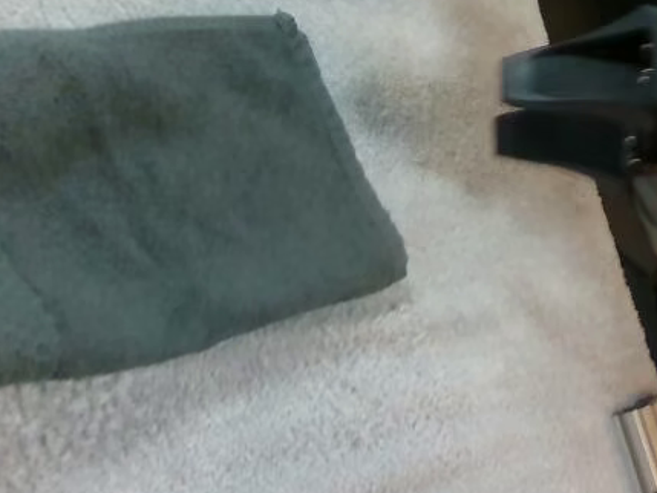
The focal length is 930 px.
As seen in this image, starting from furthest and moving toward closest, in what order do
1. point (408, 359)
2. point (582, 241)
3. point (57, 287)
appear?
1. point (582, 241)
2. point (408, 359)
3. point (57, 287)

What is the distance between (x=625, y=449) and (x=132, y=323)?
38.0 cm

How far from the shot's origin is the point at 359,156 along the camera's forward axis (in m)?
0.472

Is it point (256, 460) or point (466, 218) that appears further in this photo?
point (466, 218)

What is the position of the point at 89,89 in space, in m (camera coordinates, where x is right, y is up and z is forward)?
(-0.090, 0.059, 0.355)

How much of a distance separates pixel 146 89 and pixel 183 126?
0.067 feet

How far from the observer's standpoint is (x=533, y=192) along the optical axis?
23.95 inches

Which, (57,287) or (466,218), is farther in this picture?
(466,218)

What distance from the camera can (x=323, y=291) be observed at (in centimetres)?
41.4

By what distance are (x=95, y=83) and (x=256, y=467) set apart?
0.159 meters

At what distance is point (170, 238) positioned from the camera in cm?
36.0

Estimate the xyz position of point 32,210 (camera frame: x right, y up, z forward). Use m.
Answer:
(-0.100, 0.012, 0.321)

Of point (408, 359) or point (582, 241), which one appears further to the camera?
point (582, 241)

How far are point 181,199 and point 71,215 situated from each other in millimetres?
51

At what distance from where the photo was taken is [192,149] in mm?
383

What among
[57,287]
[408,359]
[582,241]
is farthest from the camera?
[582,241]

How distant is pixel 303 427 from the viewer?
0.385 metres

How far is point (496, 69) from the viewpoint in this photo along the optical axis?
62.2 centimetres

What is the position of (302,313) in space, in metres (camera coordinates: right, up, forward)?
(-0.011, -0.029, 0.400)

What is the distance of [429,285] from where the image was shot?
1.588 ft

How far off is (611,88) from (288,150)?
0.142m

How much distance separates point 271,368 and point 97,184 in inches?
4.00

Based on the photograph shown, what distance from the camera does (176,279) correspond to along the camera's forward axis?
35.6cm
